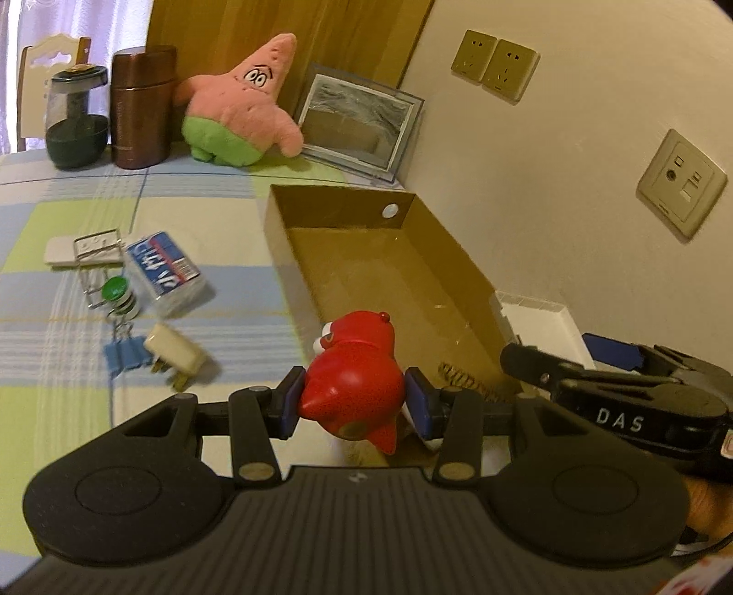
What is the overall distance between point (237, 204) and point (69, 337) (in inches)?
11.24

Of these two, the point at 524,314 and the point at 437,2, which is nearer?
the point at 524,314

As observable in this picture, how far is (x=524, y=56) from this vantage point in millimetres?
349

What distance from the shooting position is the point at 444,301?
16.51 inches

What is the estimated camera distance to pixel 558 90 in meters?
0.32

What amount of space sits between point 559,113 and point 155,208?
0.54 m

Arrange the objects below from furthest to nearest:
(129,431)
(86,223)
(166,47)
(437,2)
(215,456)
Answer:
(437,2), (166,47), (86,223), (215,456), (129,431)

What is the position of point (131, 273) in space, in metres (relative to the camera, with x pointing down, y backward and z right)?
(-0.017, -0.282, -0.221)

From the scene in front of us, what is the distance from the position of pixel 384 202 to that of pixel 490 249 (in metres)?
0.17

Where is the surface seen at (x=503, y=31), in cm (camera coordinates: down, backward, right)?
(-39.6, -37.3, 22.2)

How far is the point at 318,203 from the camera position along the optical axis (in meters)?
0.42

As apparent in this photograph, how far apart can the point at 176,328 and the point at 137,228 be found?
16.9cm

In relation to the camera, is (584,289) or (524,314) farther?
(584,289)

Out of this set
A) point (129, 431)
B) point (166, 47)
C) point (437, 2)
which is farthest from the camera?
point (437, 2)

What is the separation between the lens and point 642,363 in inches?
6.68

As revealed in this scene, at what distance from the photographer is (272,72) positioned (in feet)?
1.50

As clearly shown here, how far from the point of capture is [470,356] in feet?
1.20

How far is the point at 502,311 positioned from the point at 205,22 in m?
0.60

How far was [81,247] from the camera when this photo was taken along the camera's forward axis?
0.922 ft

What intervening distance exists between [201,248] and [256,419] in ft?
1.08

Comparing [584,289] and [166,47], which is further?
[166,47]

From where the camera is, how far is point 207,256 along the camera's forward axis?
14.08 inches

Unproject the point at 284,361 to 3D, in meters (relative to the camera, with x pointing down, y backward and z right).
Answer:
(0.063, -0.297, -0.065)
